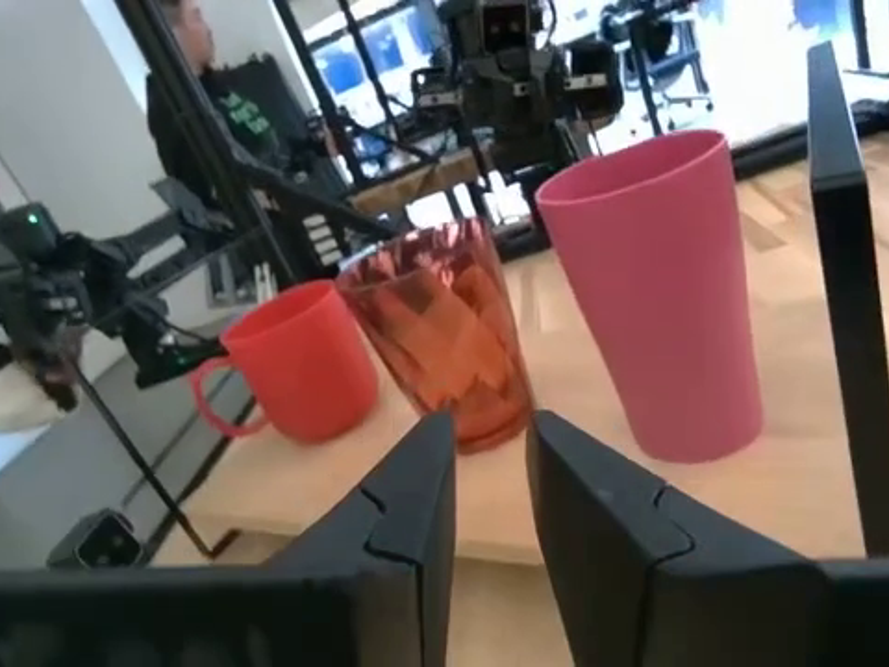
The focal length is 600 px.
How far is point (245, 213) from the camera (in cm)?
73.4
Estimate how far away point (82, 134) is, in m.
3.558
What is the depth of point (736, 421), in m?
0.260
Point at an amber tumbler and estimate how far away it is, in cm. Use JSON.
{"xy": [423, 289], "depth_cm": 29.5}
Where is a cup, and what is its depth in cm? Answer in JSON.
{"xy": [295, 345], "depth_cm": 39.1}
